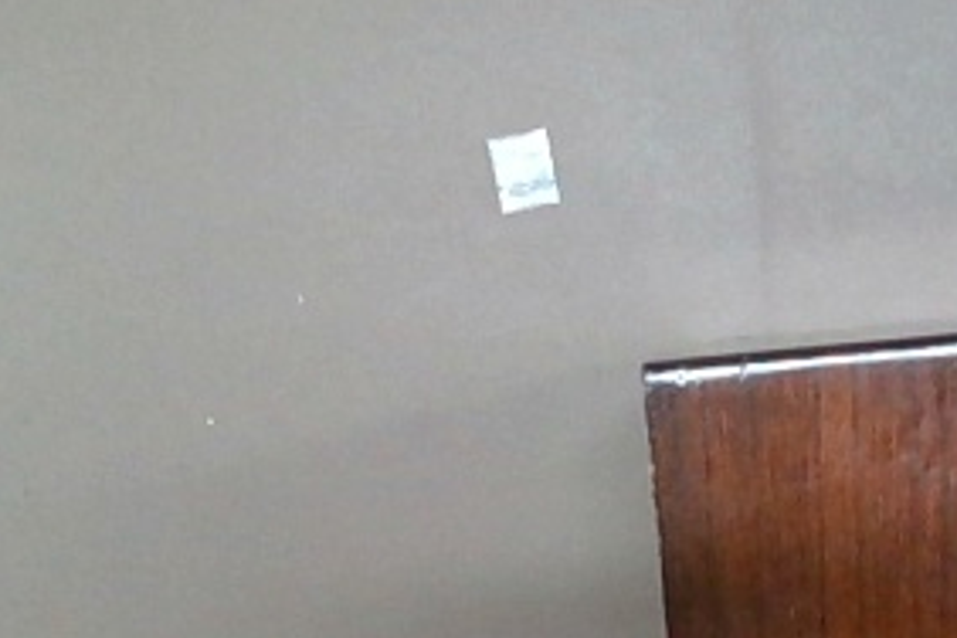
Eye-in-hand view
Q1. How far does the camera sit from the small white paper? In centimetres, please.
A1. 52.5 cm

